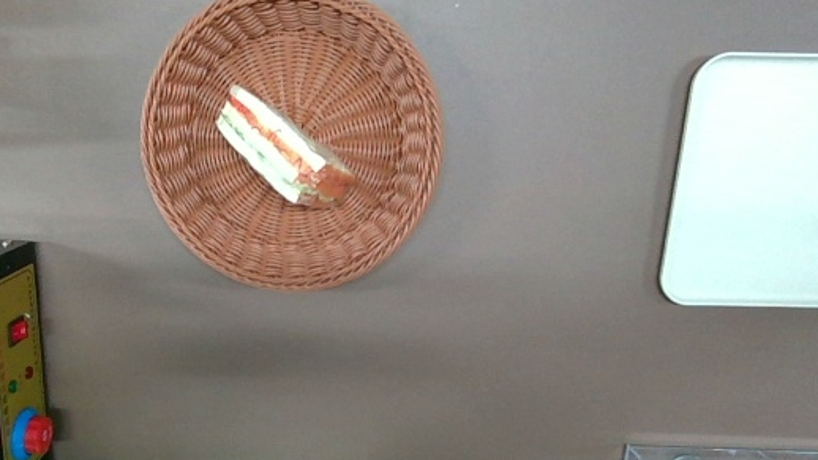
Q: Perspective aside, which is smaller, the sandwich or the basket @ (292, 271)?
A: sandwich
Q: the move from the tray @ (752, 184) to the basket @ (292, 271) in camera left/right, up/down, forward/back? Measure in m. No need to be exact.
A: left by 0.49; down by 0.09; back by 0.00
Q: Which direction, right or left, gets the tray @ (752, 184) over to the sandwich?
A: left
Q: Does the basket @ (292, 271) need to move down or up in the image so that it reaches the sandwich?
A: up
